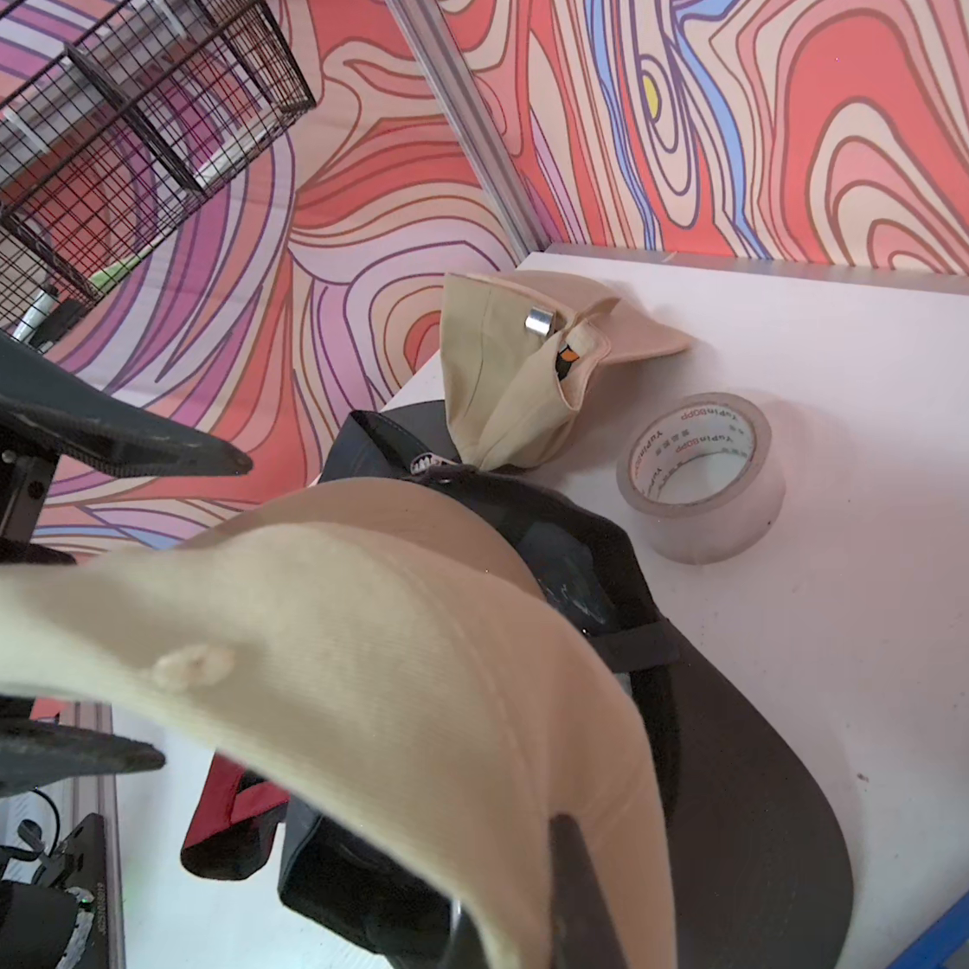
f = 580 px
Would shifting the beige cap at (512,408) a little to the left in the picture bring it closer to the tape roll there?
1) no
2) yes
1
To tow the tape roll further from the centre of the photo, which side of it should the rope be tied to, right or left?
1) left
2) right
2
